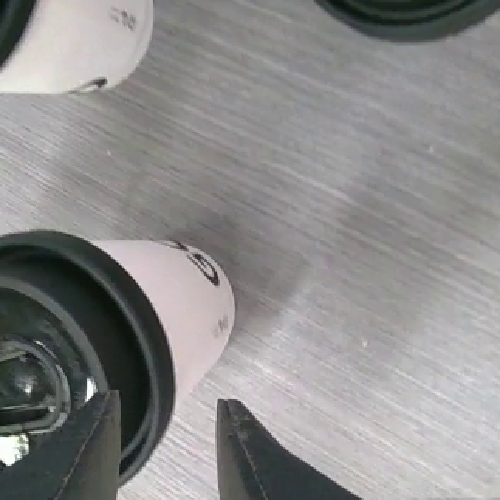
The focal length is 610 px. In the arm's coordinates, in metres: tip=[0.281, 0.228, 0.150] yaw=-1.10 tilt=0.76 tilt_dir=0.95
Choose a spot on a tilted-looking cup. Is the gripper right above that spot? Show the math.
Tilted-looking cup: at (181, 301)
Going straight down, the gripper lands at: (290, 319)
Error right in the picture ≈ -0.020 m
Error up in the picture ≈ 0.018 m
Picture right, in the arm's axes = (cos(yaw), sin(yaw)) = (cos(-1.10), sin(-1.10)) = (0.454, -0.891)
Picture up, in the arm's axes = (-sin(yaw), cos(yaw)) = (0.891, 0.454)
Move = error right · picture right + error up · picture up = -0.020 · (0.454, -0.891) + 0.018 · (0.891, 0.454) = (0.007, 0.026) m
New position = tip + move = (0.281, 0.228) + (0.007, 0.026) = (0.288, 0.254) m
Distance to move = √(0.007² + 0.026²) = 0.027 m
Lined up (within 0.02 m)? 0.027 ≥ 0.02, so no
